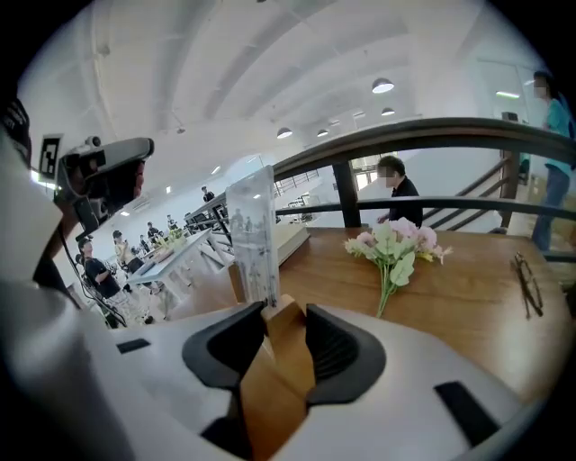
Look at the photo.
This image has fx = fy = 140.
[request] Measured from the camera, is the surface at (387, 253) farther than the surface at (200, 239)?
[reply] no
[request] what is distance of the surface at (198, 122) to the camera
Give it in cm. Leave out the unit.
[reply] 303.8
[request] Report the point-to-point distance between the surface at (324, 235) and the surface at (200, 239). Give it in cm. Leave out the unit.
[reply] 127.8
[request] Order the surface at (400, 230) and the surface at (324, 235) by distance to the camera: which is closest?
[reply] surface at (400, 230)
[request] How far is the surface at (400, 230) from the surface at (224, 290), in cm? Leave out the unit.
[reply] 48.3
